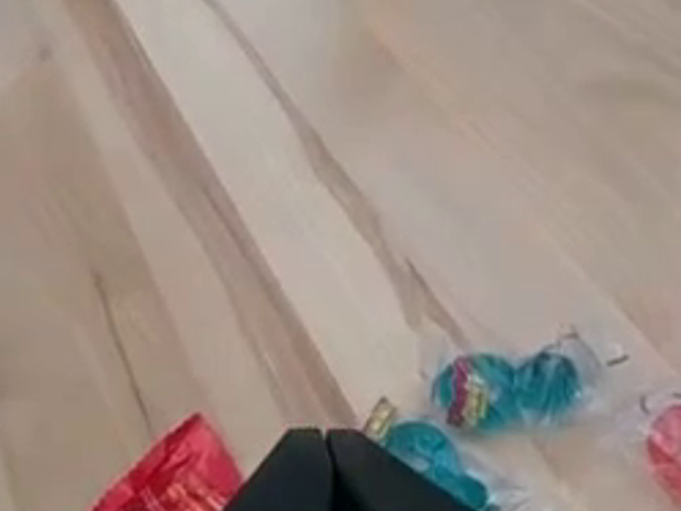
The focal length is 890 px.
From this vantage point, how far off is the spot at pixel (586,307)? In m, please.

about 0.310 m

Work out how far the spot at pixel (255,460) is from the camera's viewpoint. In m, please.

about 0.318 m

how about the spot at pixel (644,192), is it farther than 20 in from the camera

nope

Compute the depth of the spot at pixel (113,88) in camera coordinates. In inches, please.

about 18.3 in

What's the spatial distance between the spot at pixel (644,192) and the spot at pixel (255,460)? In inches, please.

about 6.6 in

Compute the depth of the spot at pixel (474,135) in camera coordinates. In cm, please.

about 36.5 cm

